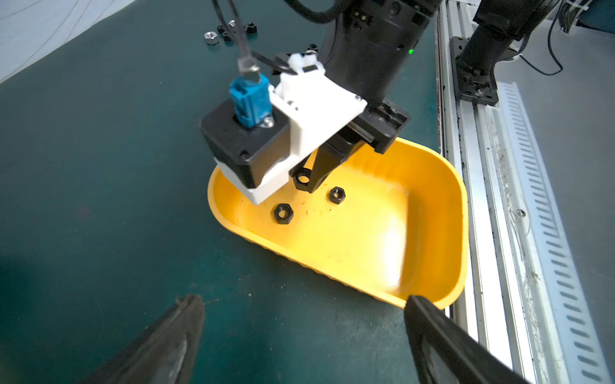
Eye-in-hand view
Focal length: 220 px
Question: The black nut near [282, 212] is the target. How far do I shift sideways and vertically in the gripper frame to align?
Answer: Left 2.6 cm, down 5.5 cm

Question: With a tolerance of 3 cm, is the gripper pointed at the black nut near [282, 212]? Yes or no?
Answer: No

